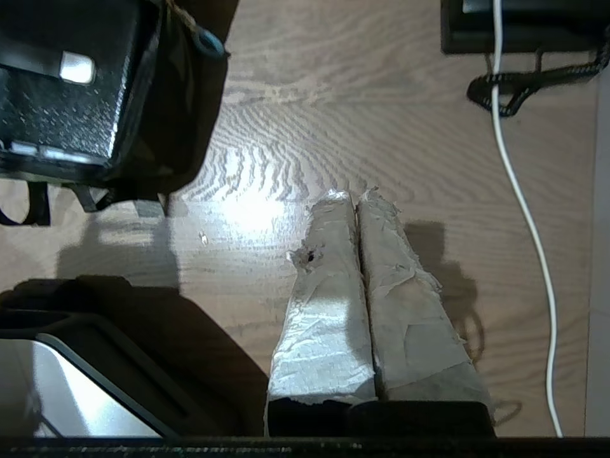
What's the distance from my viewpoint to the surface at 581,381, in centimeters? approximately 58.5 cm
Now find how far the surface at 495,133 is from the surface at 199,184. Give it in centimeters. approximately 41.8 cm
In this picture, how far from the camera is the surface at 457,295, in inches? approximately 22.6 in
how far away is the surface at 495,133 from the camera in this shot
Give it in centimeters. approximately 55.8 cm
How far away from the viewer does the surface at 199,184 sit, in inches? approximately 22.9 in
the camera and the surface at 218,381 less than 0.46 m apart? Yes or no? no
